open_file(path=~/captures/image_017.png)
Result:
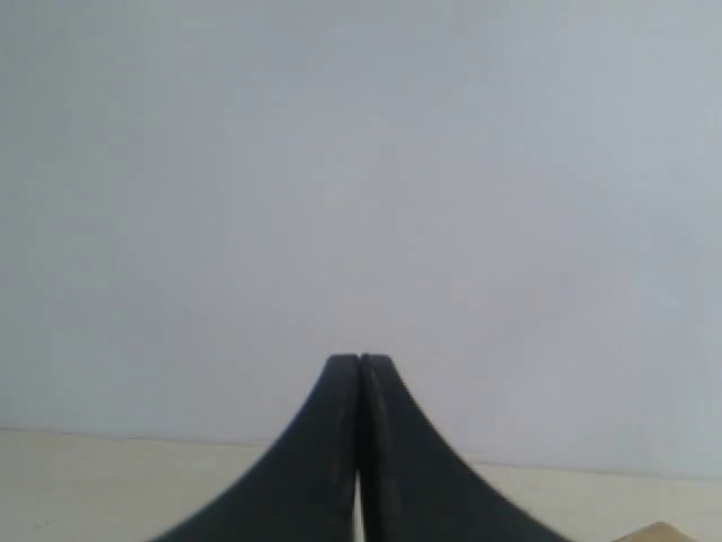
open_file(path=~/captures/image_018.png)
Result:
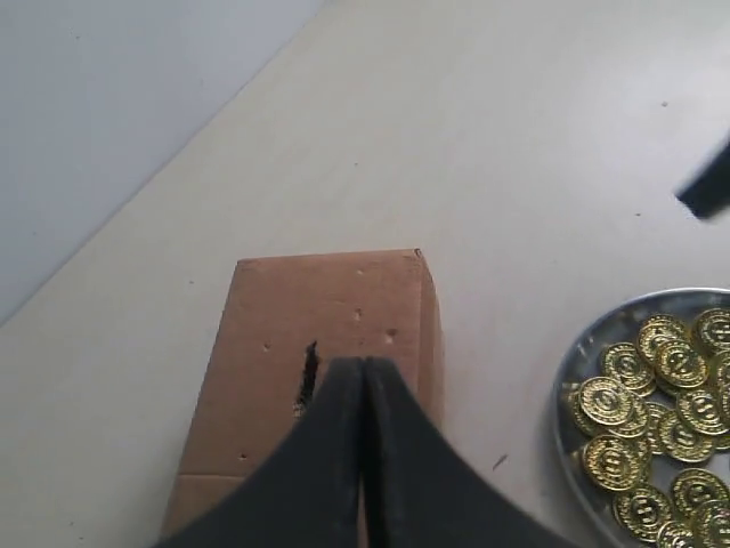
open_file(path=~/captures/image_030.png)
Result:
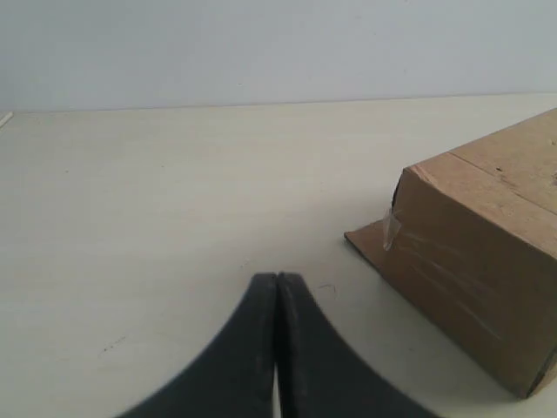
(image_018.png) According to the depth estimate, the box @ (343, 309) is 35.7cm from the camera.
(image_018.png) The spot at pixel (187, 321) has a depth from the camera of 52.6cm.
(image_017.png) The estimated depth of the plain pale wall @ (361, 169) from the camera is 63.6cm.
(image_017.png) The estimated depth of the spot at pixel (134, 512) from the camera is 54.5cm.
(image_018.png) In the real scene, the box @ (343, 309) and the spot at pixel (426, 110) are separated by 34.4cm, point to point.
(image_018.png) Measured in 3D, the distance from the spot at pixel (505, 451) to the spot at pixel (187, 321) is 30.5cm.
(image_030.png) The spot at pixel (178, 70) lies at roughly 64.1cm from the camera.
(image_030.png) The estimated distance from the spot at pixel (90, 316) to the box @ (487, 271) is 29.1cm.
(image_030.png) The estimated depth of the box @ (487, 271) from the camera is 26.7cm.
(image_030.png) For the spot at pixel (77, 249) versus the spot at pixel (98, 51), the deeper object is the spot at pixel (98, 51).
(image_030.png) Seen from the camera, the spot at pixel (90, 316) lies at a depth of 34.0cm.
